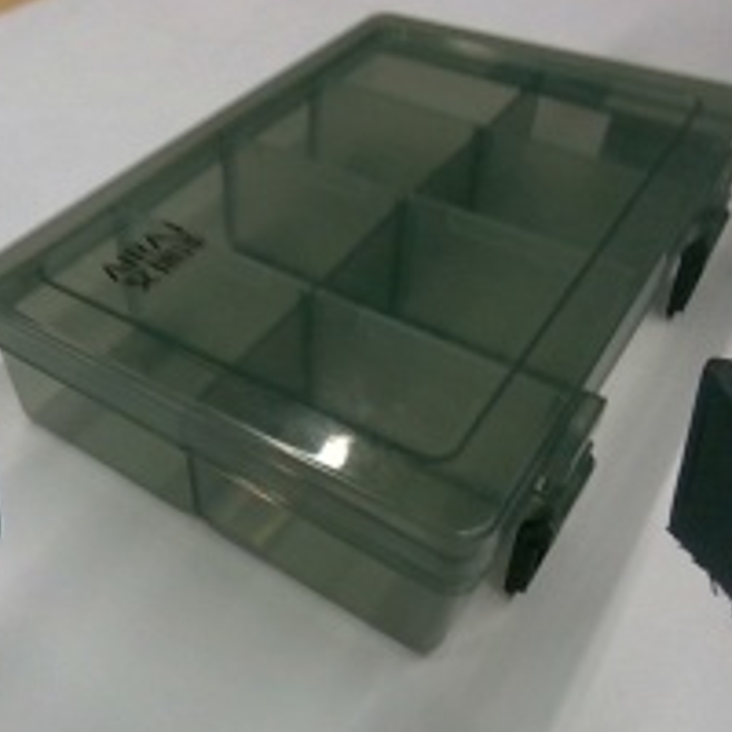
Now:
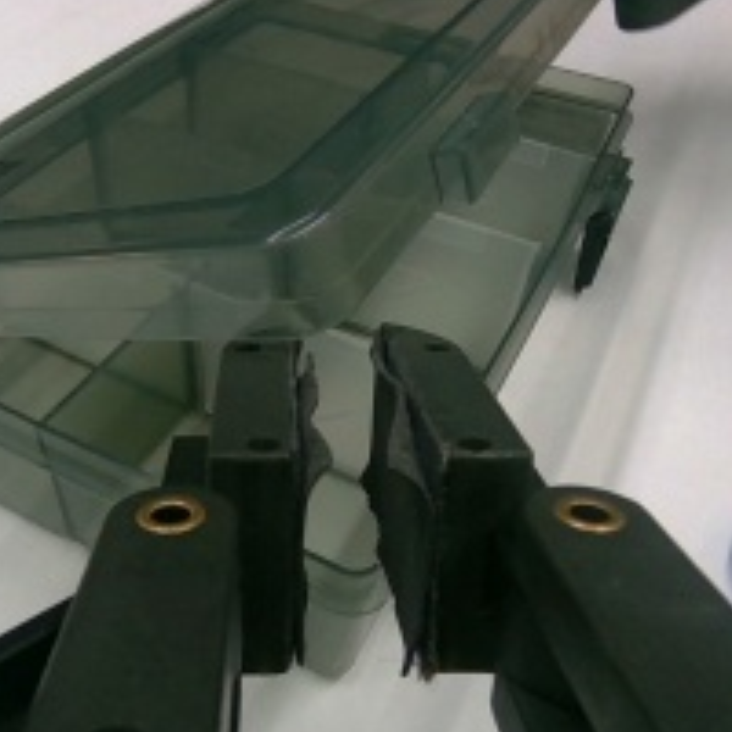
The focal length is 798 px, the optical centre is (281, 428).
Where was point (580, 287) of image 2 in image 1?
[672, 312]
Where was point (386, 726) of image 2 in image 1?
[470, 698]
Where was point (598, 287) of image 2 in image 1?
[691, 310]
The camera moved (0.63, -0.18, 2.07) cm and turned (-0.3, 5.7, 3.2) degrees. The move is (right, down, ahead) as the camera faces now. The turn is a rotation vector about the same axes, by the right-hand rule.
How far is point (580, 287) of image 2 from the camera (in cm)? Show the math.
Match in image 1: (672, 312)
Lens distortion: small
Without the rotation = (672, 312) rotated by (0.3, -5.7, -3.2) degrees = (571, 294)
Parallax in x = 571 − 580 = -9 px, too small to triangulate
Depth ≈ 23.5 cm
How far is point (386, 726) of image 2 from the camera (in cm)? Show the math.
Match in image 1: (470, 698)
Lens distortion: small
Without the rotation = (470, 698) rotated by (0.3, -5.7, -3.2) degrees = (402, 680)
Parallax in y = 680 − 726 = -46 px
Pixels from centre = 680 − 428 = 252 px
Depth = (focal length × move down − pixels from centre × move ahead) ÷ parallax = (798 × (-0.18) − 252 × 2.07) ÷ (-46) = (-143.64 − 521.64) ÷ (-46) = -665.28 ÷ (-46) = 14.5 cm
